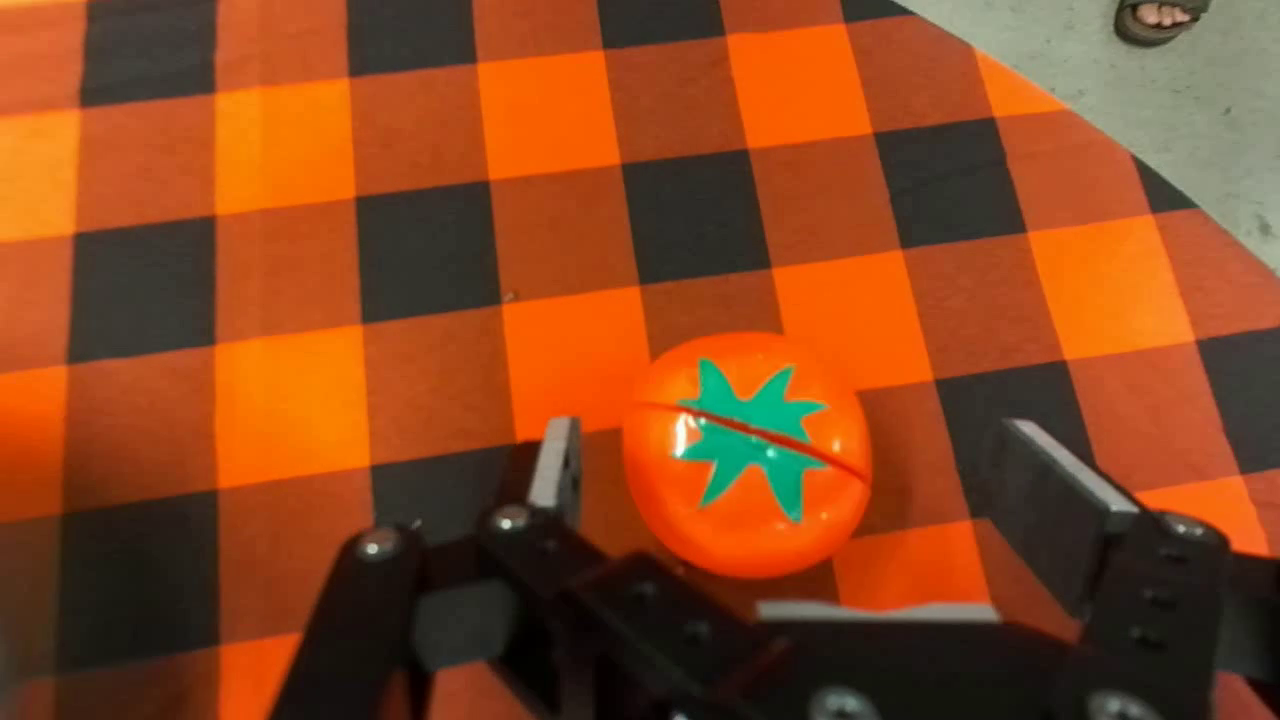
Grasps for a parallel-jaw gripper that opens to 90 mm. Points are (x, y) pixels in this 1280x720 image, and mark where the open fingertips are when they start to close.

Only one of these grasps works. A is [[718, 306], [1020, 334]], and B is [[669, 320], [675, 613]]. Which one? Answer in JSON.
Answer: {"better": "B", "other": "slips"}

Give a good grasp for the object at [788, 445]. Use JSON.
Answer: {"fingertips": [[641, 335], [830, 594]]}

